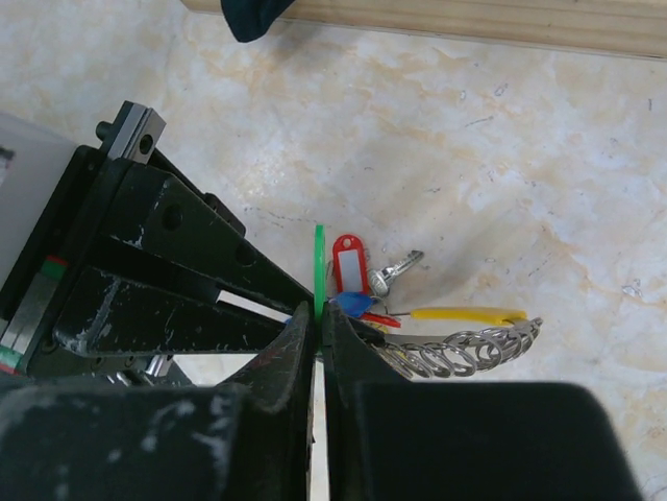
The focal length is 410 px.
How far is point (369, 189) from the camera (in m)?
0.292
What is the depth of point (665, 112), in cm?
25.5
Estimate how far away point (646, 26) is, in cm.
23.0
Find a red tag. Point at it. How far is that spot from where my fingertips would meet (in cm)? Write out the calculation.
Where the fingertips would meet: at (323, 309), depth: about 14.9 cm
Red tag: at (350, 273), depth: about 29.0 cm
Forward = object depth - fingertip depth = 29.0 - 14.9 = 14.1 cm
Right of the fingertips: about 1.6 cm
Down from the fingertips: about -0.6 cm
Straight-line distance = sqrt(forward^2 + right^2 + down^2) = sqrt(14.1^2 + 1.6^2 + (-0.6)^2) = 14.2 cm
